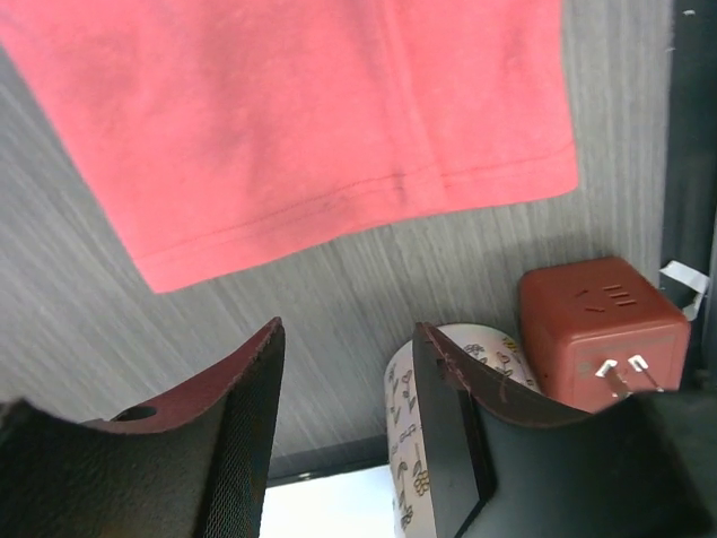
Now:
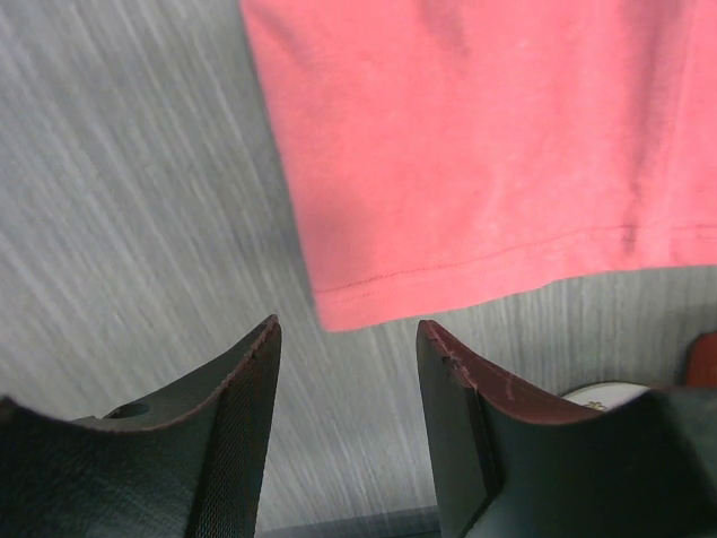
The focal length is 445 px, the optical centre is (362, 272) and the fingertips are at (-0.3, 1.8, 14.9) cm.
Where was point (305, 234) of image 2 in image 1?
[105, 208]
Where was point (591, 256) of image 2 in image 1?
[373, 206]
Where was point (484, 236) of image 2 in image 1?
[265, 196]
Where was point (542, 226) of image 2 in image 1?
[317, 182]
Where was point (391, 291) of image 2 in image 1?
[197, 253]
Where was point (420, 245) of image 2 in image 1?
[210, 210]
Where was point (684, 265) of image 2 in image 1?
[472, 207]
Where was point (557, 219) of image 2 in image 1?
[329, 175]
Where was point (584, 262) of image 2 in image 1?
[368, 213]
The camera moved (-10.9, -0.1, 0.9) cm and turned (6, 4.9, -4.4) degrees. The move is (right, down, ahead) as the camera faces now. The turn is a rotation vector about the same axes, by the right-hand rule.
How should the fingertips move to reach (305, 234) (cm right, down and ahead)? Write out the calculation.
Same point in image 1: (105, 208)
Lens distortion: small
Corrected for the turn = (105, 208) rotated by (-6, -4.9, 4.4) degrees = (59, 231)
Disparity in x = 59 - 305 = -246 px
Pixels from centre = 59 - 362 = -303 px
Depth = (focal length * move right - pixels from centre * move ahead) / disparity = (445 * (-10.9) - (-303) * 0.9) / (-246) = (-4850.5 - (-272.7)) / (-246) = -4577.8 / (-246) = 18.6 cm
Right of the camera = (x - centre x) * depth / focal length = (305 - 362) * 18.6 / 445 = -2.4 cm
Down from the camera = (y - centre y) * depth / focal length = (234 - 272) * 18.6 / 445 = -1.6 cm
From the fingertips = (right, down, depth) - fingertips = (-2.4, -1.6, 18.6) - (-0.3, 1.8, 14.9) = (-2.1, -3.4, 3.7) cm
Would the fingertips close on that exact spot? no
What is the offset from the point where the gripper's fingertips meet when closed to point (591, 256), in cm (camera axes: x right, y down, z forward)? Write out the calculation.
Same point in image 1: (373, 206)
Lens distortion: small
Corrected for the turn = (373, 206) rotated by (-6, -4.9, 4.4) degrees = (338, 253)
Disparity in x = 338 - 591 = -253 px
Pixels from centre = 338 - 362 = -24 px
Depth = (focal length * move right - pixels from centre * move ahead) / disparity = (445 * (-10.9) - (-24) * 0.9) / (-253) = (-4850.5 - (-21.6)) / (-253) = -4828.9 / (-253) = 19.1 cm
Right of the camera = (x - centre x) * depth / focal length = (591 - 362) * 19.1 / 445 = 9.8 cm
Down from the camera = (y - centre y) * depth / focal length = (256 - 272) * 19.1 / 445 = -0.7 cm
From the fingertips = (right, down, depth) - fingertips = (9.8, -0.7, 19.1) - (-0.3, 1.8, 14.9) = (10.1, -2.5, 4.2) cm
Would the fingertips close on that exact spot? no
